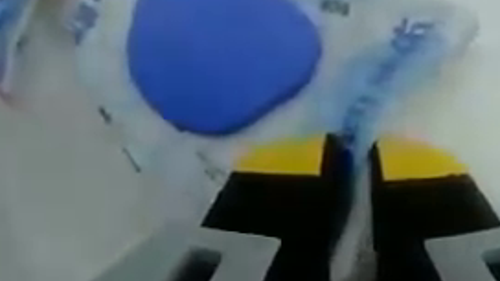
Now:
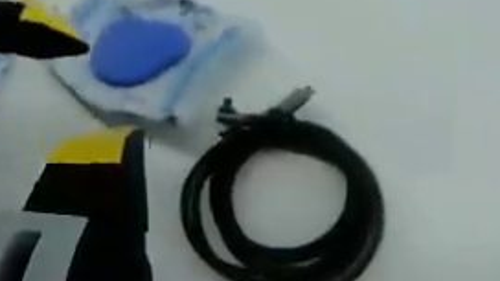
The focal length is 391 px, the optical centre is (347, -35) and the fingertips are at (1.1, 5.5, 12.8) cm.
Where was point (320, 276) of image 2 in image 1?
out of view
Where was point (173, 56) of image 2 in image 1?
[294, 75]
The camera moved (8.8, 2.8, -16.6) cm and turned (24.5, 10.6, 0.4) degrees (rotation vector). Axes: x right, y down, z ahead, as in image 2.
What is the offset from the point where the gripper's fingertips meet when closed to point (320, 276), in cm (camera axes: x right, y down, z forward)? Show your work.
In image 1: out of view, so can't triangulate
Depth ≈ 13.9 cm
Right of the camera ≈ -1.2 cm
Down from the camera ≈ 14.5 cm
Offset = (right, down, depth) − fingertips = (-1.2, 14.5, 13.9) − (1.1, 5.5, 12.8) = (-2.3, 9.0, 1.1) cm
If I closed now, would that point be between the fingertips? no
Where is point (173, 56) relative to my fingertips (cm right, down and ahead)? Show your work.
In image 1: (294, 75)
Lens distortion: significant, but it mostly cancels in the depth
With the camera's turn undone = (294, 75) rotated by (-24.5, -10.6, -0.4) degrees = (193, 310)
Parallax in y = 310 − 56 = 254 px
Pixels from centre = 310 − (-35) = 345 px
Depth = (focal length × move down − pixels from centre × move ahead) / parallax = (391 × 2.8 − 345 × (-16.6)) / 254 = (1094.8 − (-5727)) / 254 = 6821.8 / 254 = 26.9 cm
Right of the camera ≈ -13.1 cm
Down from the camera ≈ 6.8 cm
Offset = (right, down, depth) − fingertips = (-13.1, 6.8, 26.9) − (1.1, 5.5, 12.8) = (-14.2, 1.3, 14.1) cm
If I closed now, would that point be between the fingertips? no
